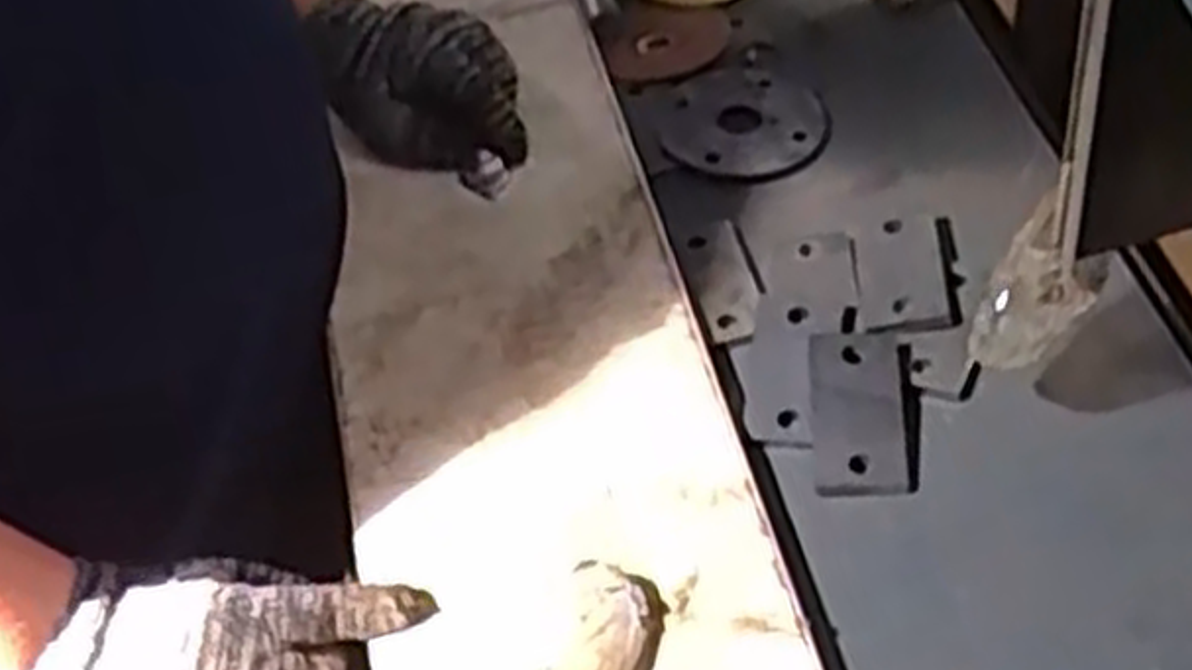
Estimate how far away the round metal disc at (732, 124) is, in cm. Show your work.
Endpoints: (656, 124), (830, 124)
Actual size ≈ 11.3 cm
Size in pixels = 830 - 656 = 174 px
Focal length ≈ 1510 px
Distance from the camera = focal length × actual size / size in pixels = 1510 × 11.3 / 174 = 98.1 cm
